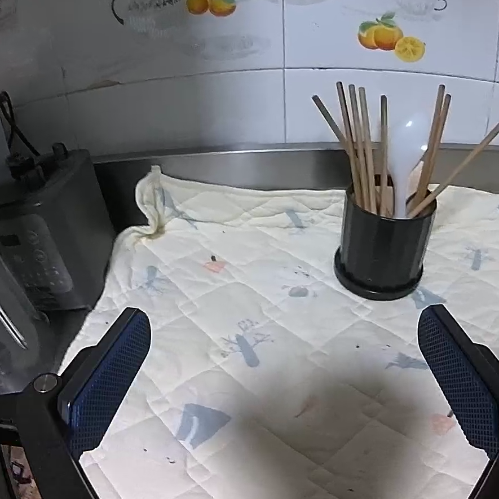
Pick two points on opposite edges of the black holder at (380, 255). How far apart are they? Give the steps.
Actual span ~ 9.6 cm
Edges: (341, 238), (424, 253)
Span in the image = sqrt((424 - 341)**2 + (253 - 238)**2) = 84 px
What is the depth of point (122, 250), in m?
0.448
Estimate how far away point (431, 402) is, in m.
0.264
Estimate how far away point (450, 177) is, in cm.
35.9
